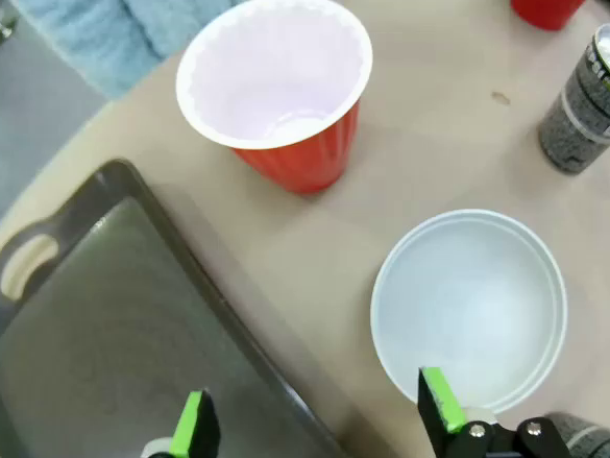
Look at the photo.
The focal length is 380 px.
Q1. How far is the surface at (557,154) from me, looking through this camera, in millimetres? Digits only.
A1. 244

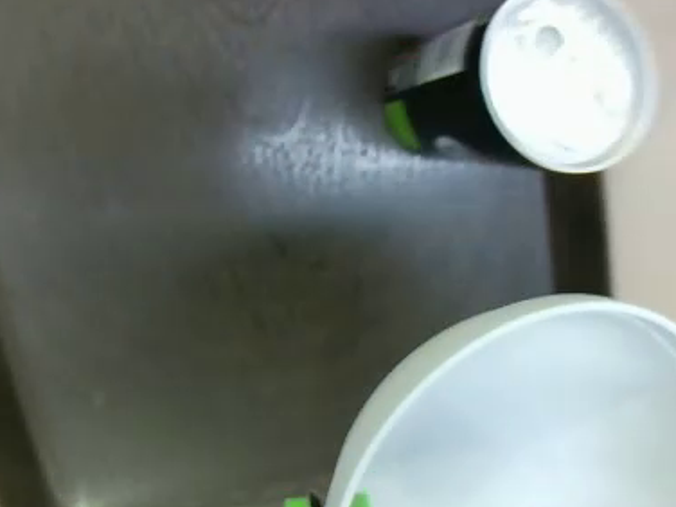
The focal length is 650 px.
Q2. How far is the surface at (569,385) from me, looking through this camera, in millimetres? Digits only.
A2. 151

